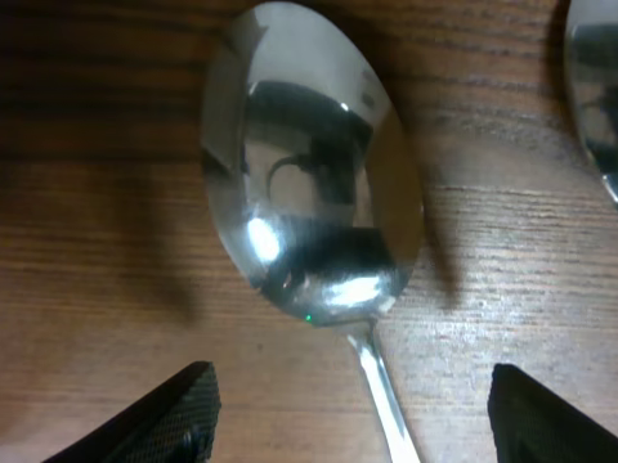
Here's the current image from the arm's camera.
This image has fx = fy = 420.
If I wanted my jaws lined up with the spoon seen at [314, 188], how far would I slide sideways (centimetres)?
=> Left: 0.6 centimetres
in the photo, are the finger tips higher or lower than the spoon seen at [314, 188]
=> Lower
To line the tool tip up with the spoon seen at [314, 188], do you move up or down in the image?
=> Up
